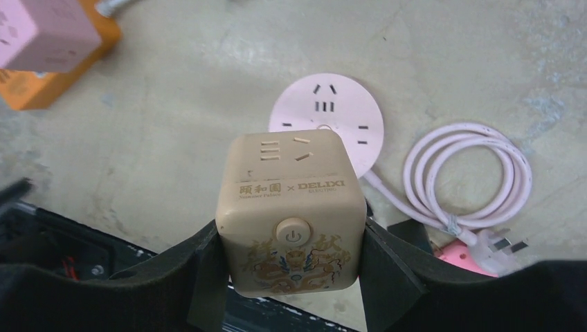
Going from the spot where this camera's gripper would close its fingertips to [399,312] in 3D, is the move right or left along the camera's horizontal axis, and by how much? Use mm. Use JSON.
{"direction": "right", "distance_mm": 31}

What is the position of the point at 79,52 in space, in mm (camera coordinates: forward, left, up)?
(278, 205, 110)

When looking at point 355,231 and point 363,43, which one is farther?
point 363,43

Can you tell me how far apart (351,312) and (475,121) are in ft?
0.788

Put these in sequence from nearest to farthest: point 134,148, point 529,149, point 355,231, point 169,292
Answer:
point 169,292 → point 355,231 → point 529,149 → point 134,148

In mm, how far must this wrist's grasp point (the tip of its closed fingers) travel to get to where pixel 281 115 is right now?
139

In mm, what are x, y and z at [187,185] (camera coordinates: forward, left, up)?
(345, 128, -17)

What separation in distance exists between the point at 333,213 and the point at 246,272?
0.045 m

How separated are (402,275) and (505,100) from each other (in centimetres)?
23.3

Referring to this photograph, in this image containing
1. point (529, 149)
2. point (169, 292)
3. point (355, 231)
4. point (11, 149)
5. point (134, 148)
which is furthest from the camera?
point (11, 149)

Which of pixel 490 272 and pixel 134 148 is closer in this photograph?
pixel 490 272

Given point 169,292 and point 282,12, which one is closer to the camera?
point 169,292

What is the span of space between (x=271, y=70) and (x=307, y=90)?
2.14 inches

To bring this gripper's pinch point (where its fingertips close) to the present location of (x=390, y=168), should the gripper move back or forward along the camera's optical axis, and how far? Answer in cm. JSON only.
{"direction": "forward", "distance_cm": 13.6}

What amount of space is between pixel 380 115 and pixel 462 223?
4.90 inches

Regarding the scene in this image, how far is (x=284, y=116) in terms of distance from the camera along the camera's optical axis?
0.265m

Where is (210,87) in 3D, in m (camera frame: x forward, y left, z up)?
(0.305, 0.090, 0.084)

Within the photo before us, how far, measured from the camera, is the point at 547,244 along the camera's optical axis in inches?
10.61

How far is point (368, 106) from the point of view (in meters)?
0.245

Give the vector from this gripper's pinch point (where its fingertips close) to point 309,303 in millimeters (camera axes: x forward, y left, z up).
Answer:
(203, -14, -130)

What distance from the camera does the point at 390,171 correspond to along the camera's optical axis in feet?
0.935

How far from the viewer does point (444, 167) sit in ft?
0.894

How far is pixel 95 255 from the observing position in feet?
1.316

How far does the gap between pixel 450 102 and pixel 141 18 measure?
30.8cm

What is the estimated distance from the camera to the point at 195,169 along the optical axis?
336mm

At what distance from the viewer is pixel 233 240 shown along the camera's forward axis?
0.372 feet

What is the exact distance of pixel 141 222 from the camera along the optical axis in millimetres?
378
